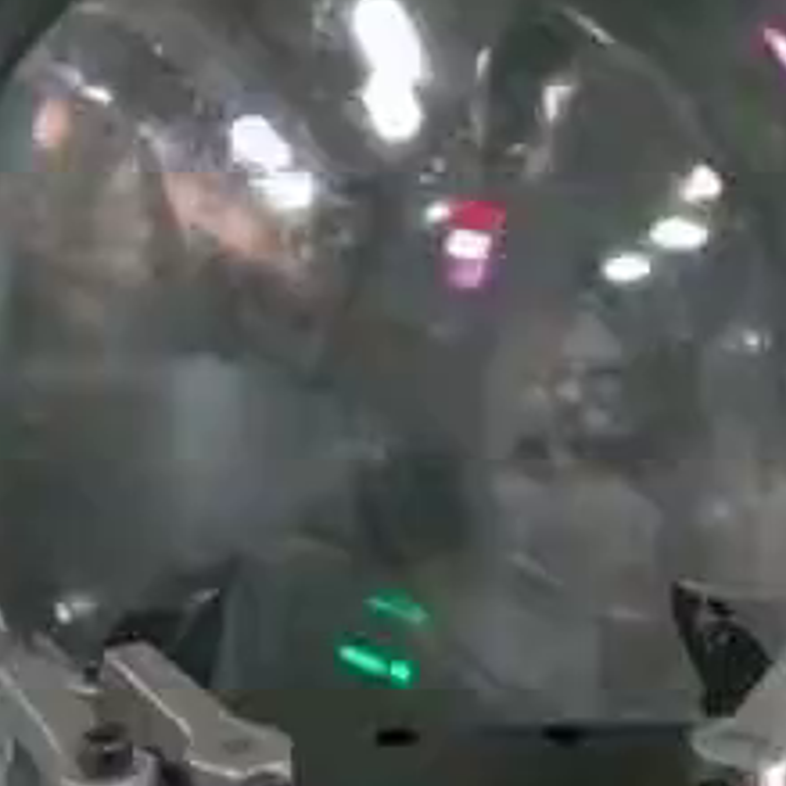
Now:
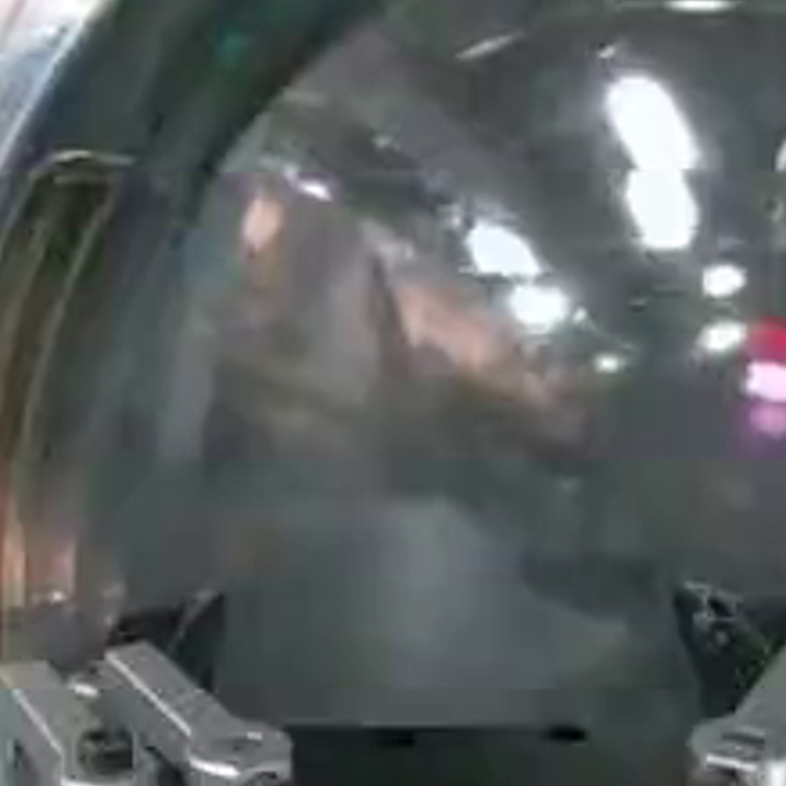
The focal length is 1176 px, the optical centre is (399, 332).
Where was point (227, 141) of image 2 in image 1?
[23, 49]
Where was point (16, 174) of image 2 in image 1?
out of view
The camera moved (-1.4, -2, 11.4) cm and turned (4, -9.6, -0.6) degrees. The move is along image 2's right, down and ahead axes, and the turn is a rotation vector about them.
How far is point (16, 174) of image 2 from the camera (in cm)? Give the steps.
Match in image 1: out of view, so can't triangulate
Depth by eye ≈ 34.1 cm
